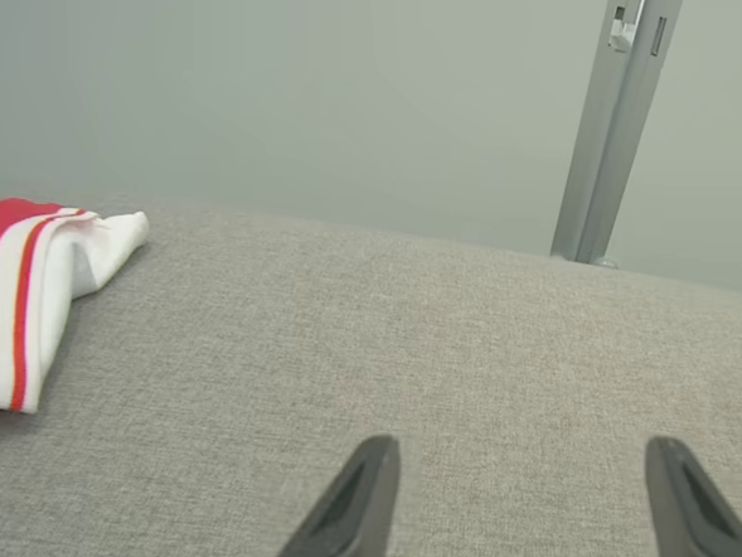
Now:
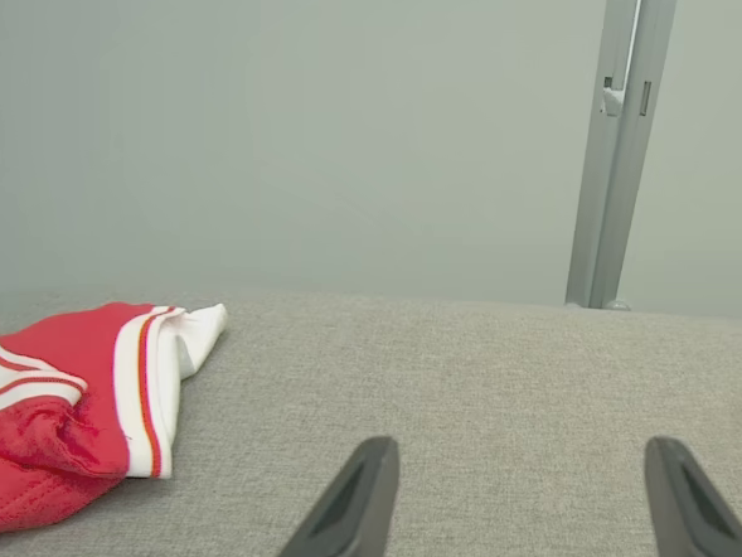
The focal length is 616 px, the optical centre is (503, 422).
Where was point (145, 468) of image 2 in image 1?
[3, 398]
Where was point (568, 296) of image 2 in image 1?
[554, 246]
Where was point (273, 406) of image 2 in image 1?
[185, 336]
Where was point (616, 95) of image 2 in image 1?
[627, 30]
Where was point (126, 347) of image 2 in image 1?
[8, 251]
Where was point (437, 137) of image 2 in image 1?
[427, 55]
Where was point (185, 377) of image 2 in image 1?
[84, 293]
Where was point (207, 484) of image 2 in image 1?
[83, 423]
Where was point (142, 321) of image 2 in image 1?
[36, 223]
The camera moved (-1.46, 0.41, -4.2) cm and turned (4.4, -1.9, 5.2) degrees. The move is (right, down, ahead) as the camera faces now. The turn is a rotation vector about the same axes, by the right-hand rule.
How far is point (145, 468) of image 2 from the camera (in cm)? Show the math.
In image 1: (3, 398)
Lens distortion: too large to triangulate
Depth ~ 24.6 cm
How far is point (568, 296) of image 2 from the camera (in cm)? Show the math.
In image 1: (554, 246)
Lens distortion: small
With the camera's turn undone = (554, 246) rotated by (-4.4, 1.9, -5.2) degrees = (560, 291)
Shift in x = 560 - 568 = -8 px, too small to triangulate
Depth ~ 80.0 cm
